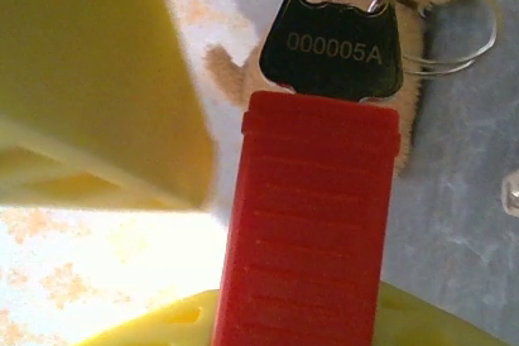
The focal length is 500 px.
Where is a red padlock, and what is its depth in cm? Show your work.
Location: (303, 255)
Endpoints: (224, 257), (379, 281)
Size in the image = √((379 - 224)² + (281 - 257)²) = 157 px
Physical size ≈ 1.9 cm
Depth = focal length × physical size / size in the image = 500 × 1.9 / 157 = 6.1 cm
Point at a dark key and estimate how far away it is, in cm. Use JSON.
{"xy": [331, 52], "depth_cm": 8.4}
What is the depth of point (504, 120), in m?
0.266
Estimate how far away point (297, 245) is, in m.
0.061
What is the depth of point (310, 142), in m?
0.063
